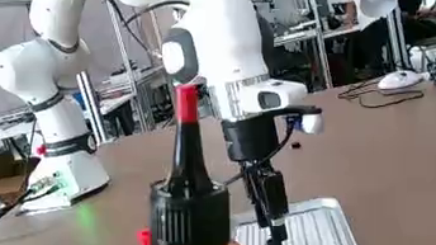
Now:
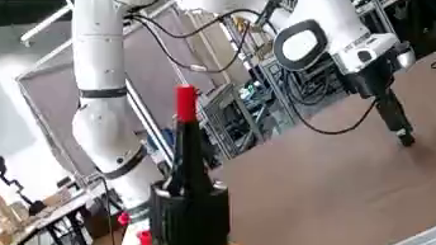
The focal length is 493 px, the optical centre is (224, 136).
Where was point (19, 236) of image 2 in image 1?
out of view
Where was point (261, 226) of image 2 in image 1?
hidden
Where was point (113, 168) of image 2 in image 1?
[43, 102]
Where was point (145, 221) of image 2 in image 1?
[59, 157]
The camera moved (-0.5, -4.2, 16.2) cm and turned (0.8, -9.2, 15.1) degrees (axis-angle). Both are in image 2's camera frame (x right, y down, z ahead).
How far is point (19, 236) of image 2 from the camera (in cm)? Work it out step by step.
Match in image 1: out of view, so can't triangulate
Depth ≈ 319.9 cm
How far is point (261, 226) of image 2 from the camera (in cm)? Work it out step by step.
Match in image 1: hidden, so can't triangulate
Depth ≈ 100.6 cm
